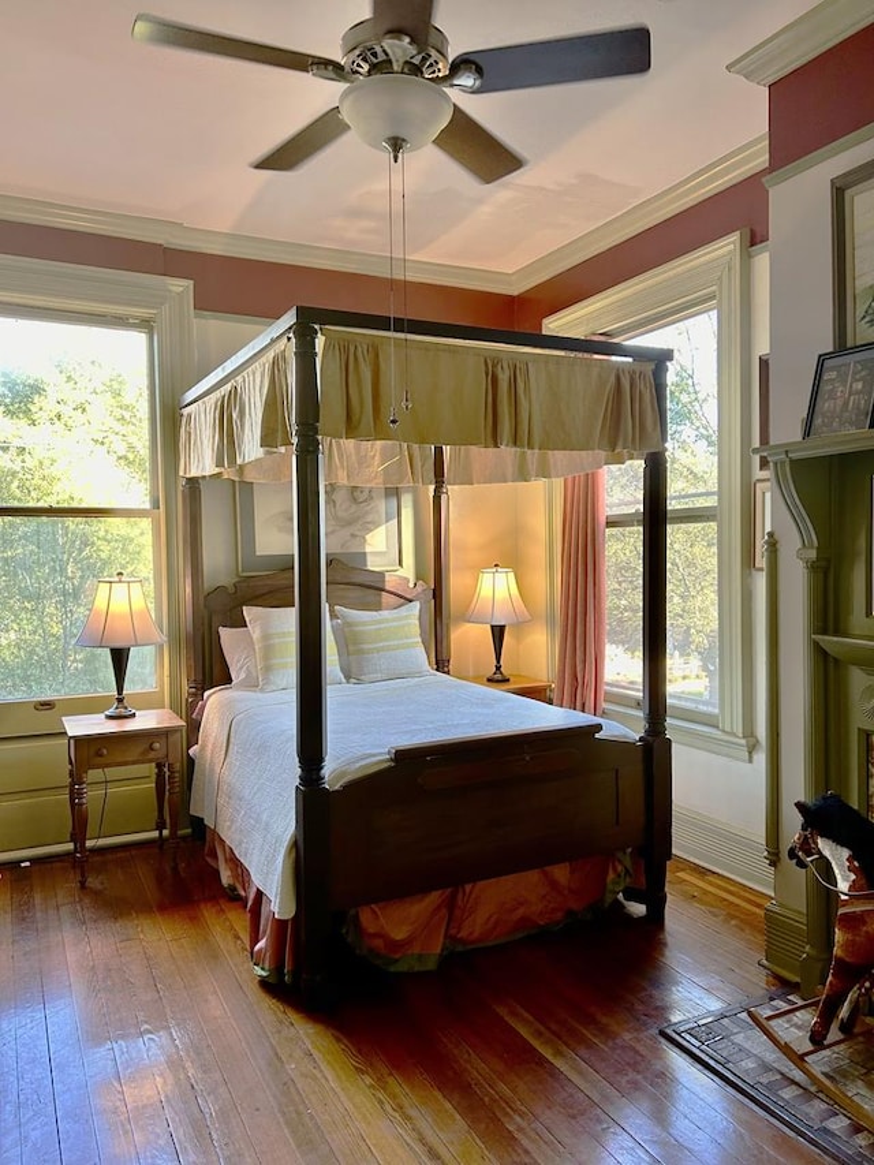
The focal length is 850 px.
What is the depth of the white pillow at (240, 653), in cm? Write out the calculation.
Edge pixels: (232, 627), (247, 688)
True size ≈ 30.6 cm
Size in pixels = √((247 - 232)² + (688 - 627)²) = 63 px
Distance = focal length × true size / size in pixels = 850 × 30.6 / 63 = 412.9 cm
